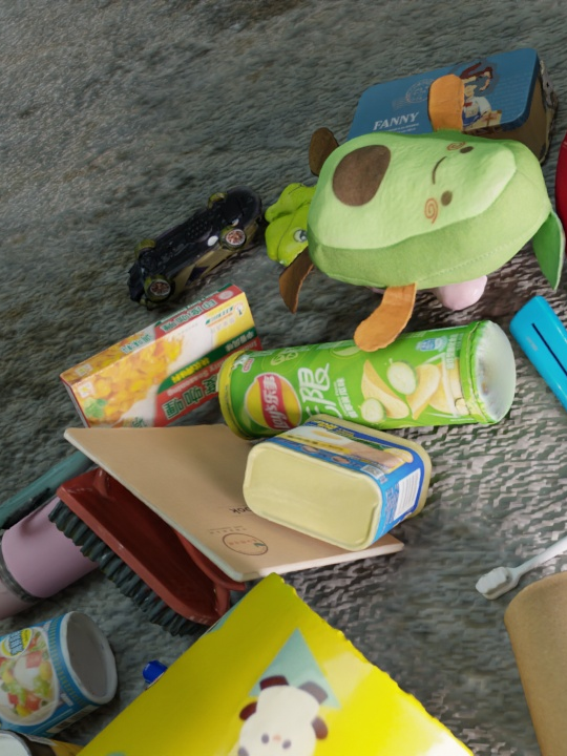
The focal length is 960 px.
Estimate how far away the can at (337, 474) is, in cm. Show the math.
Edge pixels: (249, 451), (420, 509)
True size across the line of sight ≈ 12.0 cm
Apparent size = √((420 - 249)² + (509 - 451)²) = 181 px
Distance from the camera = focal length · true size / apparent size = 960 · 12.0 / 181 = 63.6 cm
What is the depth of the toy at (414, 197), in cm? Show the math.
Edge pixels: (272, 257), (539, 161)
True size across the line of sight ≈ 20.4 cm
Apparent size = √((539 - 272)² + (257 - 161)²) = 284 px
Distance from the camera = focal length · true size / apparent size = 960 · 20.4 / 284 = 69.0 cm
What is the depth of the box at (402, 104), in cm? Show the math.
Edge pixels: (365, 91), (555, 114)
True size across the line of sight ≈ 16.4 cm
Apparent size = √((555 - 365)² + (114 - 91)²) = 191 px
Distance from the camera = focal length · true size / apparent size = 960 · 16.4 / 191 = 82.4 cm
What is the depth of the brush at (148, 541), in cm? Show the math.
Edge pixels: (58, 488), (218, 619)
True size across the line of sight ≈ 14.8 cm
Apparent size = √((218 - 58)² + (619 - 488)²) = 207 px
Distance from the camera = focal length · true size / apparent size = 960 · 14.8 / 207 = 68.6 cm
